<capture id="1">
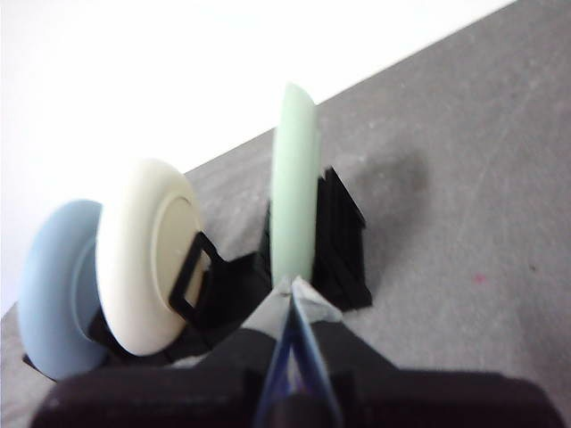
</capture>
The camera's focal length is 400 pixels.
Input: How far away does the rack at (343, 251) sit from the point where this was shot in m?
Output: 0.345 m
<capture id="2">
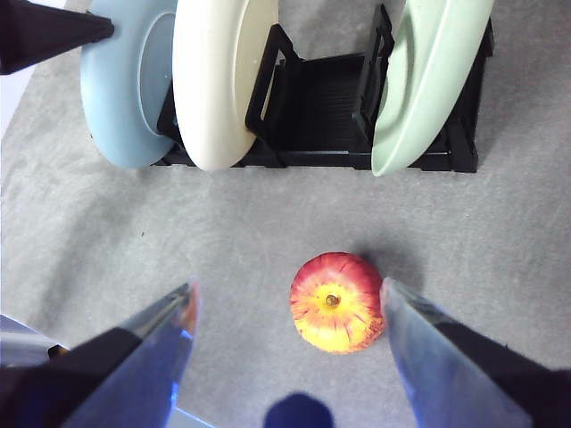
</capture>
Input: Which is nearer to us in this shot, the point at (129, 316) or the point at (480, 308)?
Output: the point at (480, 308)
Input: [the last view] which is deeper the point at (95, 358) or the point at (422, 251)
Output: the point at (422, 251)
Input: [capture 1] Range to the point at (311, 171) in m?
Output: 0.287 m
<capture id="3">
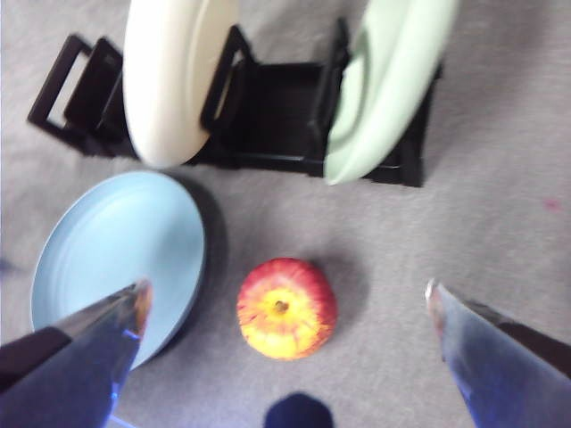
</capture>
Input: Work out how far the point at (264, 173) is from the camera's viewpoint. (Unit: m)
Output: 0.388 m
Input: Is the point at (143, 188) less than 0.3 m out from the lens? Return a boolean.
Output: false
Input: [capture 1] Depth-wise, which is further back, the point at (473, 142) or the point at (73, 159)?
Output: the point at (73, 159)
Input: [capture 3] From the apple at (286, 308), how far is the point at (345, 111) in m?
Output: 0.188 m
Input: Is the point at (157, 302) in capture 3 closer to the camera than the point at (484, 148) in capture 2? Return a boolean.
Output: false
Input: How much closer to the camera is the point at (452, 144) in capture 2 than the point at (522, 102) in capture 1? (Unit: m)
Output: 0.156 m
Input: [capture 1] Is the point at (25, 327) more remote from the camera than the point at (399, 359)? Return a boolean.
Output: true
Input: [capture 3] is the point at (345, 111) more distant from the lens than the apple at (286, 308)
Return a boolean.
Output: true
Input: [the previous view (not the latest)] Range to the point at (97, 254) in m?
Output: 0.509 m
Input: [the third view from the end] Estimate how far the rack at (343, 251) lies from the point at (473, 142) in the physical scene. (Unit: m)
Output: 0.209 m
